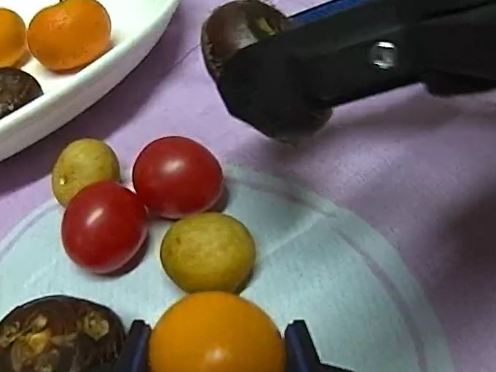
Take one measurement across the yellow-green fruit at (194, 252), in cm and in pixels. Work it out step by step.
Physical size ~ 2.9 cm
Edge pixels: (160, 252), (256, 252)
Size in pixels = 256 - 160 = 96 px
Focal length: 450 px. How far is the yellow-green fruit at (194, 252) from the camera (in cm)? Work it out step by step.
Distance from the camera = focal length * physical size / size in pixels = 450 * 2.9 / 96 = 13.6 cm
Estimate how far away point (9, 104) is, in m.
0.172
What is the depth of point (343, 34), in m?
0.074
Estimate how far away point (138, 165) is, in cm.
15.1
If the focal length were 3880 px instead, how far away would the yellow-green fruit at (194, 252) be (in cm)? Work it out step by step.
Distance from the camera = focal length * physical size / size in pixels = 3880 * 2.9 / 96 = 117.2 cm
